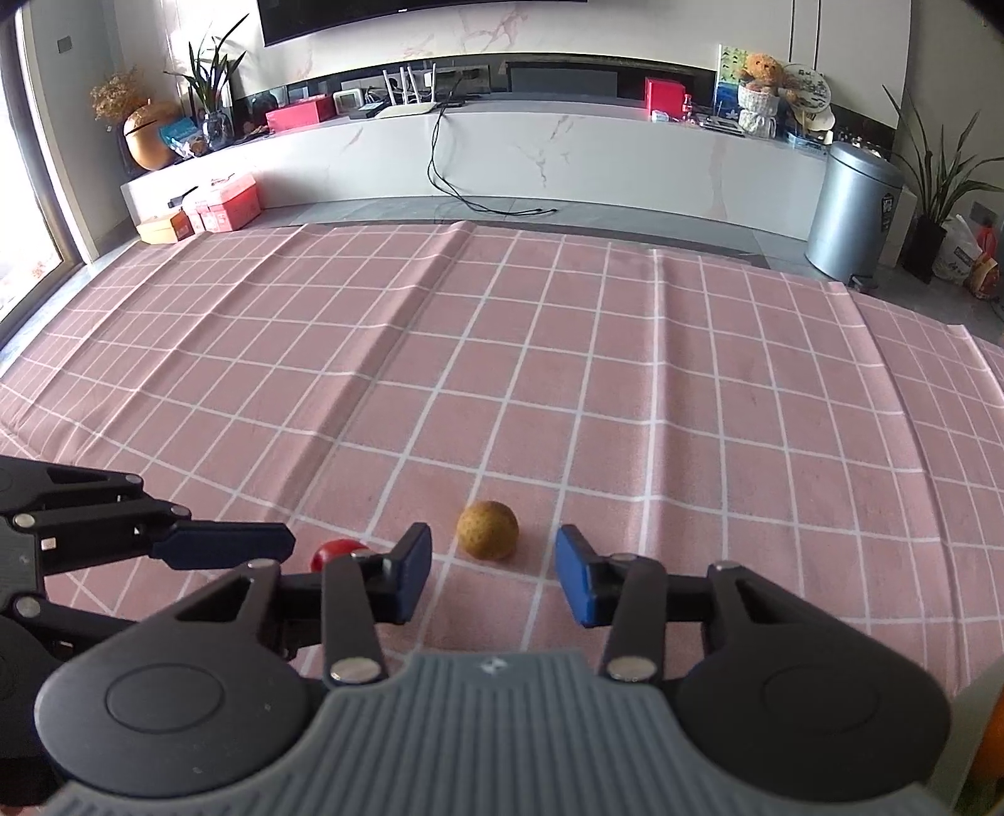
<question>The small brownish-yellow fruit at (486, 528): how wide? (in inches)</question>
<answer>1.0</answer>
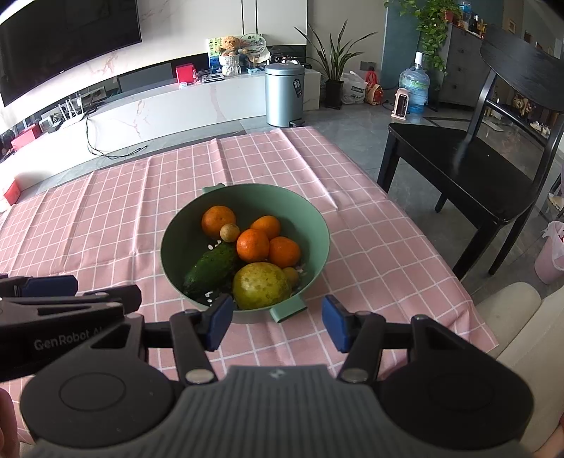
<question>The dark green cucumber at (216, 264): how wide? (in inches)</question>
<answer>1.5</answer>
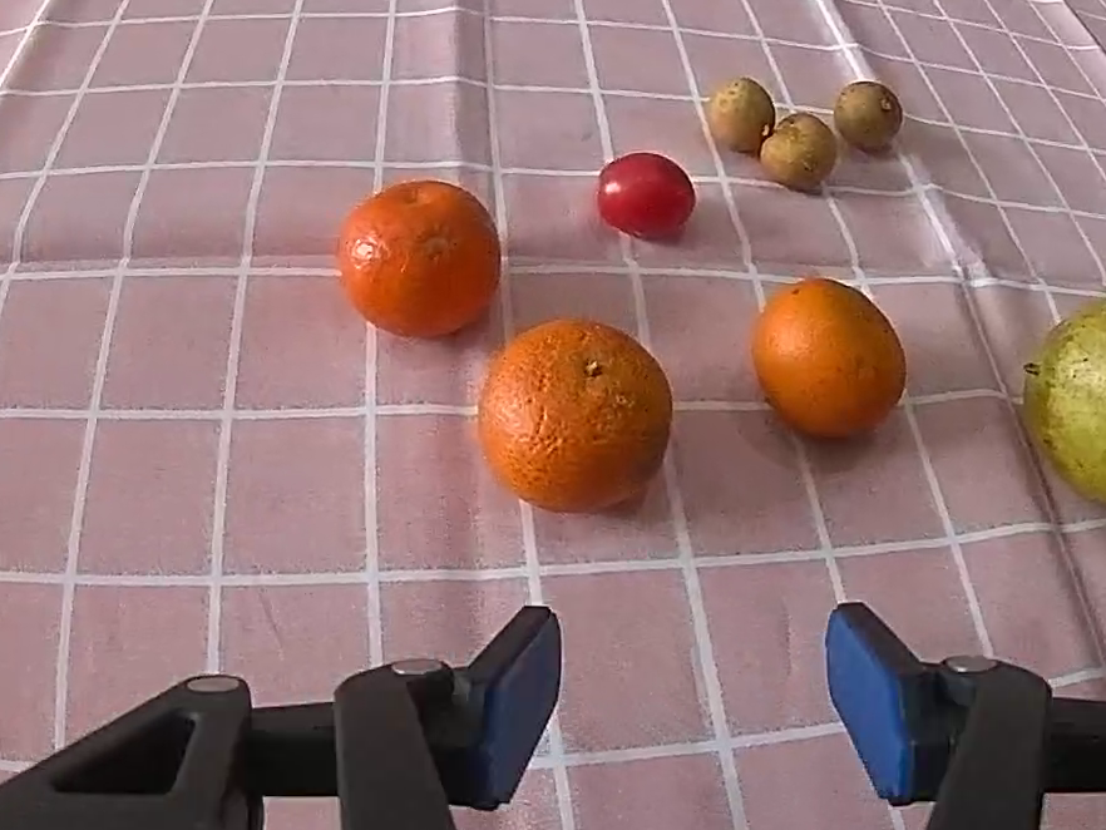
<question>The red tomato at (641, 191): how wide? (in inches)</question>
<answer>1.2</answer>
